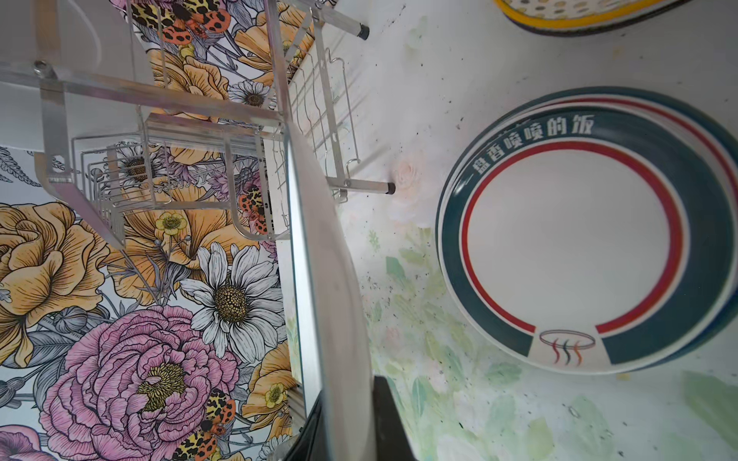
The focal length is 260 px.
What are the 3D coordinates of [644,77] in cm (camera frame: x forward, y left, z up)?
(17.9, -19.6, 10.9)

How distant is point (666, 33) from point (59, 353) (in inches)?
38.33

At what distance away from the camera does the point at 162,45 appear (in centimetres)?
47.9

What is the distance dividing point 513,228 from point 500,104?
11.5cm

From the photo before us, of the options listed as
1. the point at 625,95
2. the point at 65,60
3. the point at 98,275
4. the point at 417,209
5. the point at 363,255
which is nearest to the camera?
the point at 625,95

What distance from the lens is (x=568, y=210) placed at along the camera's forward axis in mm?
207

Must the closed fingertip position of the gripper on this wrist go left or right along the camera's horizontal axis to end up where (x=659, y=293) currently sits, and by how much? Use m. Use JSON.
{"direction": "right", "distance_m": 0.188}

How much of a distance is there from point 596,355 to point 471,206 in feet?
0.468

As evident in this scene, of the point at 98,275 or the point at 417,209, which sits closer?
the point at 417,209

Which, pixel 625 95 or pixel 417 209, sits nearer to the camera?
pixel 625 95

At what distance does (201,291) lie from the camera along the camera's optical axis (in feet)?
2.310

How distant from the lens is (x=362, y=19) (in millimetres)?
399

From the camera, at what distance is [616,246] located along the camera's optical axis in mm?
187

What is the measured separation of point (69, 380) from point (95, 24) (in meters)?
0.669

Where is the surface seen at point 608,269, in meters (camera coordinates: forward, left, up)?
(0.189, -0.181, -0.017)

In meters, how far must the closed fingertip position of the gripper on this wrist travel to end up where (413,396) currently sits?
0.329

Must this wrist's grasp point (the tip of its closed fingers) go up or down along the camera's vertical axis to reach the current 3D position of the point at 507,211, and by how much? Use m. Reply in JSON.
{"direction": "up", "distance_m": 0.078}

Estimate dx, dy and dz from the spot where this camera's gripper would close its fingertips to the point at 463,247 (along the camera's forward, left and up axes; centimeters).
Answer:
(17.0, -10.5, 4.7)

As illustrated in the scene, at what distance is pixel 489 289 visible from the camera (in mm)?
248

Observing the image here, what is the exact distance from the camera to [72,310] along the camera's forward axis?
560 mm

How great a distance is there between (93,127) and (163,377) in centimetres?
63.5

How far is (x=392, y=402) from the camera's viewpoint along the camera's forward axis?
0.078 m

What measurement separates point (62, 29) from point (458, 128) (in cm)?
35.2

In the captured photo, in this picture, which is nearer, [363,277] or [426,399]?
[426,399]

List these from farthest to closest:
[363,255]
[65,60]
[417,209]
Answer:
[363,255]
[417,209]
[65,60]

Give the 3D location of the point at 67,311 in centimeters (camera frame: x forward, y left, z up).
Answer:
(55.5, 63.4, -13.4)

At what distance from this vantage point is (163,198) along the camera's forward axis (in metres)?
0.685
